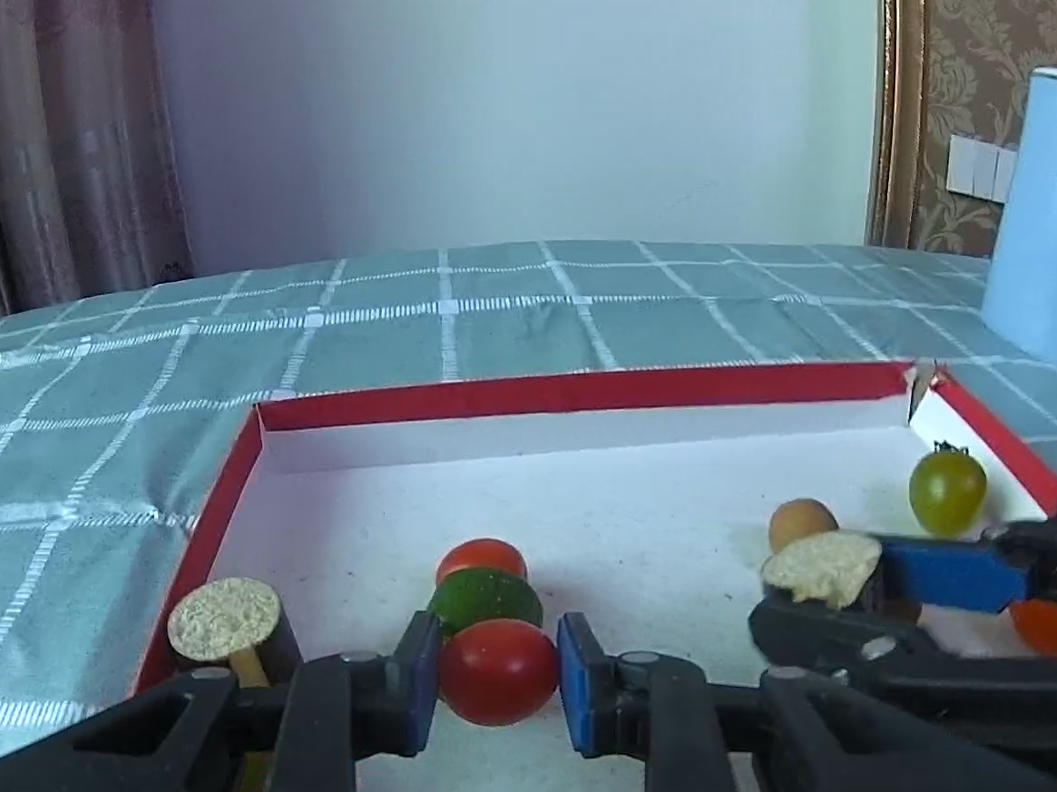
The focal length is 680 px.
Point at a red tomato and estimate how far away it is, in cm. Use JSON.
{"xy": [499, 668], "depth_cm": 13.0}
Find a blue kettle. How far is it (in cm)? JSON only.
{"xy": [1053, 304], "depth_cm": 37.5}
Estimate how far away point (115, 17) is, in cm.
85.6
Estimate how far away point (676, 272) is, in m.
0.519
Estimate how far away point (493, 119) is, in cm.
99.3
